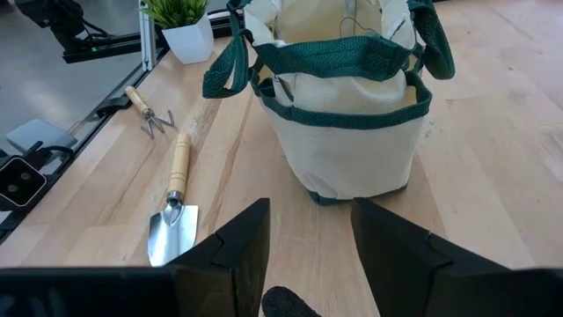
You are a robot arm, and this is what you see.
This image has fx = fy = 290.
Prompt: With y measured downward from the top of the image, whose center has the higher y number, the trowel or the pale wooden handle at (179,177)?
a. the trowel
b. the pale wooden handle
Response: a. the trowel

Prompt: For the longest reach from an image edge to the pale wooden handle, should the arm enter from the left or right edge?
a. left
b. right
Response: b. right

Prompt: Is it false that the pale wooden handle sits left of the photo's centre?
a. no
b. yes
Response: a. no

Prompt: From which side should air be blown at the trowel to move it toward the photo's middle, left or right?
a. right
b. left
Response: b. left

